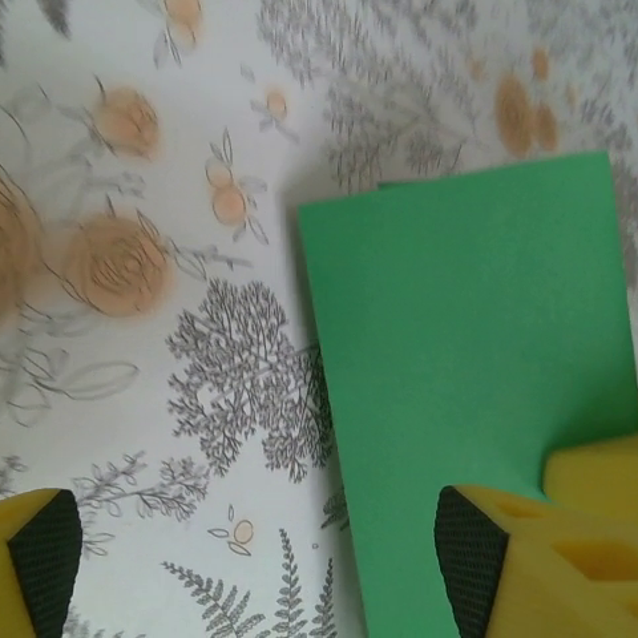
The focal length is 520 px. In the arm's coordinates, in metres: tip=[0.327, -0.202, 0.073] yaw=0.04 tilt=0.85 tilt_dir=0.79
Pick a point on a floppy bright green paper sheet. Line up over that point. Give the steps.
Floppy bright green paper sheet: at (469, 293)
Spot straight below the gripper: (121, 464)
Offset right in the picture ≈ 0.095 m
Offset up in the picture ≈ 0.047 m
Picture right, in the arm's axes = (cos(yaw), sin(yaw)) = (cos(0.04), sin(0.04)) = (0.999, 0.040)
Picture up, in the arm's axes = (-sin(yaw), cos(yaw)) = (-0.040, 0.999)
Move = offset right × picture right + offset up × picture up = 0.095 × (0.999, 0.040) + 0.047 × (-0.040, 0.999) = (0.093, 0.051) m
Goal = tip + move = (0.327, -0.202) + (0.093, 0.051) = (0.420, -0.151) m
Distance to move = √(0.093² + 0.051²) = 0.106 m
Already lined up (within 0.02 m)? 0.106 ≥ 0.02, so no
